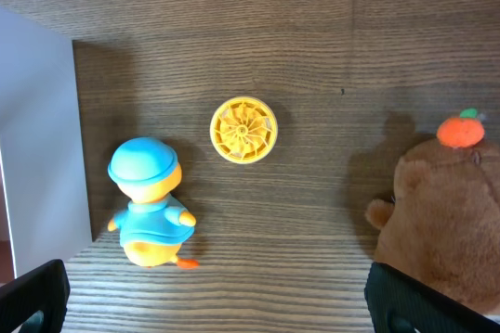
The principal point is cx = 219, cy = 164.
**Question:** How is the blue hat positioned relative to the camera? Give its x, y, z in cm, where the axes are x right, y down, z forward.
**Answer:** (-5.6, 0.0, 22.2)

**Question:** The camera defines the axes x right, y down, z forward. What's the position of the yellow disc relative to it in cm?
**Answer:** (1.9, -3.0, 22.8)

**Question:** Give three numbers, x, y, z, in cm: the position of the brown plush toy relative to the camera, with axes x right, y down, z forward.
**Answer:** (13.4, 4.6, 17.5)

